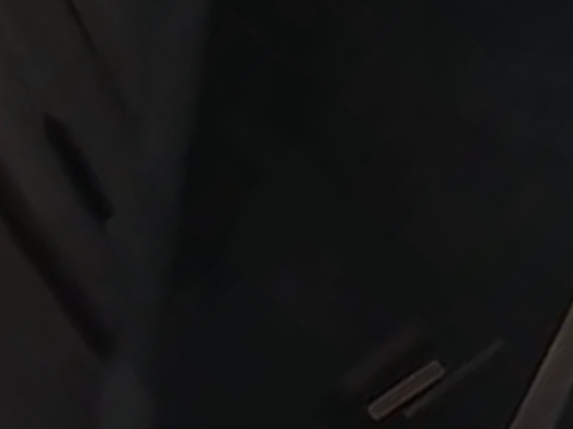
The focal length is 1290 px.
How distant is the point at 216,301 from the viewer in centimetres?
109.9

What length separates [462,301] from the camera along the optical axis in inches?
42.03

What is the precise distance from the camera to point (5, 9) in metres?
0.92

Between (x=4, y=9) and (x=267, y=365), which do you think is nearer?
(x=4, y=9)

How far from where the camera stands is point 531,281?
3.494 feet

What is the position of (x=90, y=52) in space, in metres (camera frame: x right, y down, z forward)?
(-0.157, -0.131, 1.072)

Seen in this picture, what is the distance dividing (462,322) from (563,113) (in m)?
0.27

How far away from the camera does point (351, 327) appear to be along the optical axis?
1.08 meters

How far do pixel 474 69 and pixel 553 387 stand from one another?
0.38 meters

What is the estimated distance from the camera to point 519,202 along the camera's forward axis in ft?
3.65

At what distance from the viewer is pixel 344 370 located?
1054mm

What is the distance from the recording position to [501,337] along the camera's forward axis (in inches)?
41.06

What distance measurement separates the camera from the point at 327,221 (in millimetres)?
1153

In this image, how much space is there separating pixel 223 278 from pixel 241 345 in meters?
0.07

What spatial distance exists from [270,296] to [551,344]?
0.24m

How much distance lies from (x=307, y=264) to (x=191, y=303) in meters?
0.10

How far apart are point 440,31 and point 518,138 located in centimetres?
15.1

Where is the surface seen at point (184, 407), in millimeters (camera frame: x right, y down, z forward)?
(-80, 155, 1046)

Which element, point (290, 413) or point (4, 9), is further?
point (290, 413)

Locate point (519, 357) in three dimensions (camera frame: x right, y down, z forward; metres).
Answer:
(0.189, 0.116, 1.030)
